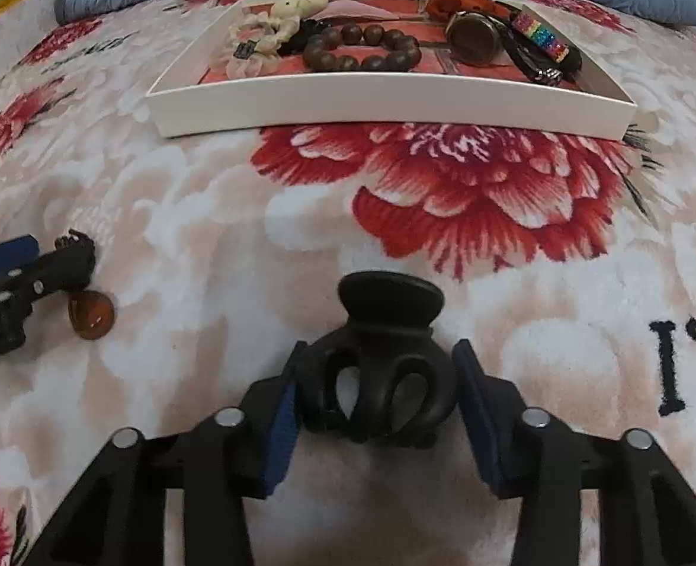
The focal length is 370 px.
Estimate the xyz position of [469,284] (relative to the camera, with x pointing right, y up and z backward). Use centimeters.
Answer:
(5.0, -0.1, -14.5)

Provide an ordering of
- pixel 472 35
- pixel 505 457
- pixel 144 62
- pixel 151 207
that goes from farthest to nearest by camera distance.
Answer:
pixel 144 62
pixel 472 35
pixel 151 207
pixel 505 457

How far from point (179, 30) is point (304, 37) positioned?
251mm

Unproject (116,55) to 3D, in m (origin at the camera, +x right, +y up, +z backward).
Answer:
(-0.329, 0.297, -0.352)

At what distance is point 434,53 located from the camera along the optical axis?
262 millimetres

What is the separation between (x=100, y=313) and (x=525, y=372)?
0.181 metres

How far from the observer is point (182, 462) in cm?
7.3

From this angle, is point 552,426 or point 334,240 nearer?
point 552,426

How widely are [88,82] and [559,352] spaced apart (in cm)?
51.6

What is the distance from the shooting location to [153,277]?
6.21 inches

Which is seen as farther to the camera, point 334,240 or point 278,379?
point 334,240

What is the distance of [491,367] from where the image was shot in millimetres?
125

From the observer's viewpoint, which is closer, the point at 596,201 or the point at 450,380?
the point at 450,380

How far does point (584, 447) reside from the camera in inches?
2.64

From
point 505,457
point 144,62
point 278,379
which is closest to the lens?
point 505,457

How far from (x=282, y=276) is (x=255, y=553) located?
4.32 inches

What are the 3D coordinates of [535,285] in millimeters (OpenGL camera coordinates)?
(80, -2, -143)

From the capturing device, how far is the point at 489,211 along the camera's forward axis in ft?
0.547

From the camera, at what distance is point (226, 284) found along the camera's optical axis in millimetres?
153

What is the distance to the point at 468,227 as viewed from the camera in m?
0.162

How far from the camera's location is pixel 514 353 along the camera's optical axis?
0.416 feet

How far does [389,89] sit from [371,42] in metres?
0.126

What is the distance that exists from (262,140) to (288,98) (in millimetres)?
31
